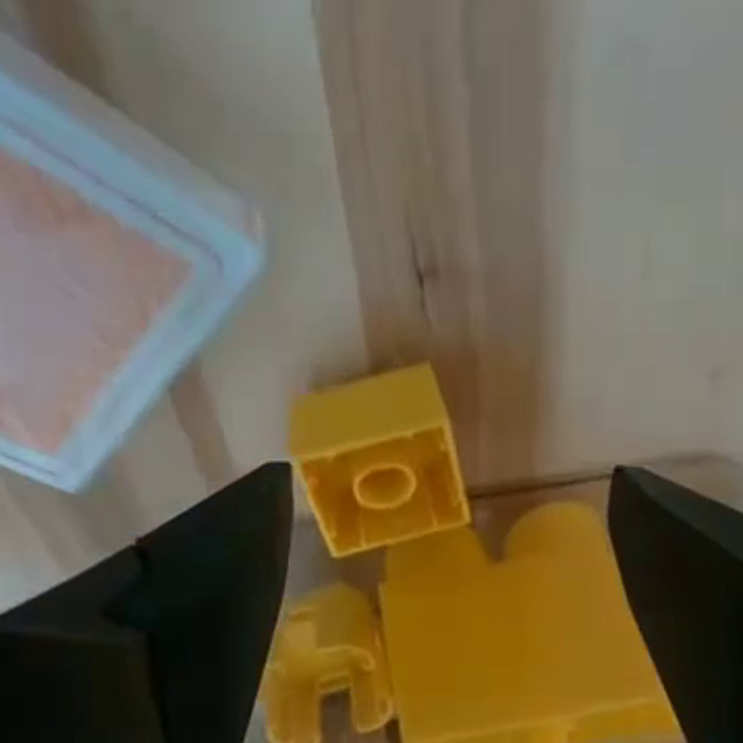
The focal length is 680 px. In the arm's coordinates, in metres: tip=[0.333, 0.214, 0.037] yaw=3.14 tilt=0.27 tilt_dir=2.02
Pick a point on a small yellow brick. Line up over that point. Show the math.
Small yellow brick: pixel (378, 484)
Going straight down, the gripper lands at: (420, 375)
Error right in the image ≈ -0.009 m
Error up in the image ≈ -0.024 m
Image right, in the arm's axes = (cos(yaw), sin(yaw)) = (cos(3.14), sin(3.14)) = (-1.000, 0.002)
Image up, in the arm's axes = (-sin(yaw), cos(yaw)) = (-0.002, -1.000)
Move = error right × image right + error up × image up = -0.009 × (-1.000, 0.002) + (-0.024) × (-0.002, -1.000) = (0.009, 0.024) m
Target = tip + move = (0.333, 0.214) + (0.009, 0.024) = (0.342, 0.238) m
Length of the move = √(0.009² + 0.024²) = 0.026 m
Lined up already (within 0.02 m)? 0.026 ≥ 0.02, so no
